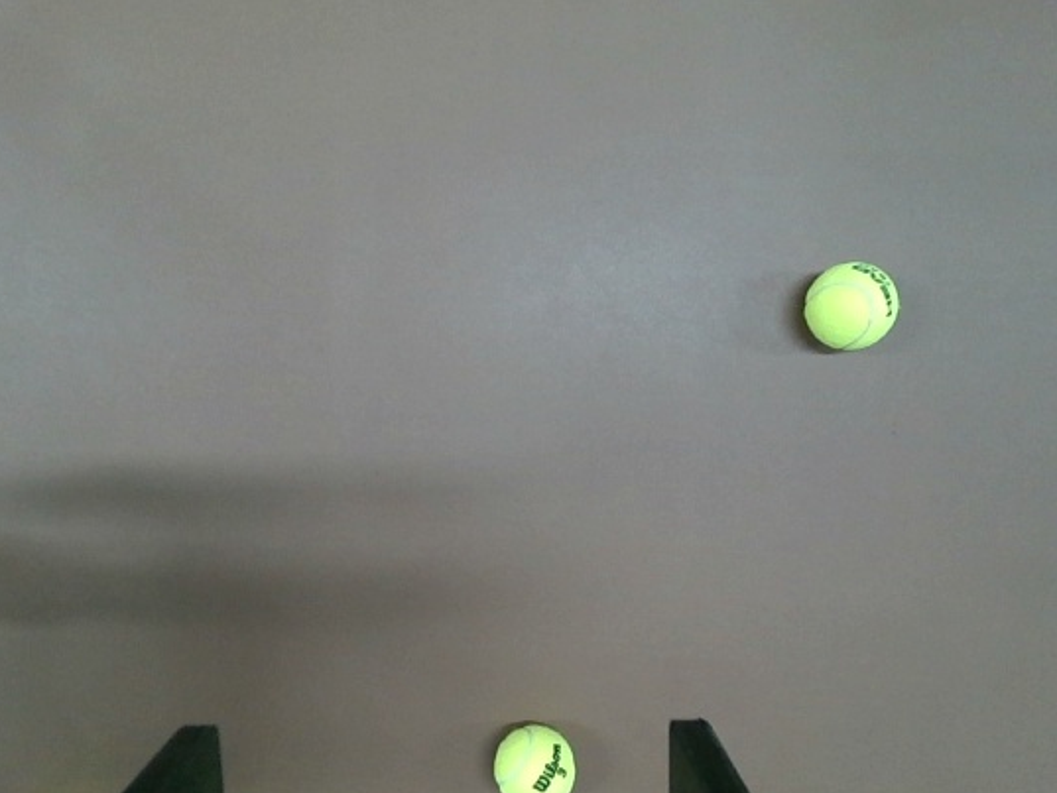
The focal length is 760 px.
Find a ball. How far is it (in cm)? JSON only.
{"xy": [853, 300], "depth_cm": 56.5}
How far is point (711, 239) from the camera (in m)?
0.615
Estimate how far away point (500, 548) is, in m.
0.650
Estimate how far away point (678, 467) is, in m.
0.639
